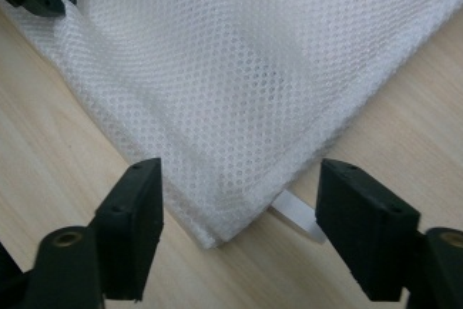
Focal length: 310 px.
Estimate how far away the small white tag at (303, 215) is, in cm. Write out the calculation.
True span ≈ 1.2 cm
Endpoints: (294, 227), (310, 207)
Apparent span = √((310 − 294)² + (227 − 207)²) = 26 px
Distance from the camera = focal length × true span / apparent span = 310 × 1.2 / 26 = 14.3 cm
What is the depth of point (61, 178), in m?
0.166
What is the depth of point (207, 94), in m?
0.161
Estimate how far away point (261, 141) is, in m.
0.153
